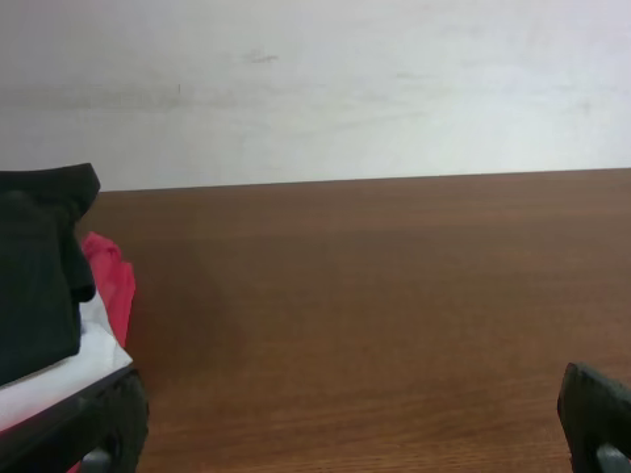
Is the gripper more to the left than the fabric @ x=15, y=283 is? Yes or no? No
how far in front of the tool tip is the fabric @ x=15, y=283, along the approach
Measure in centimetres. Approximately 11.0cm
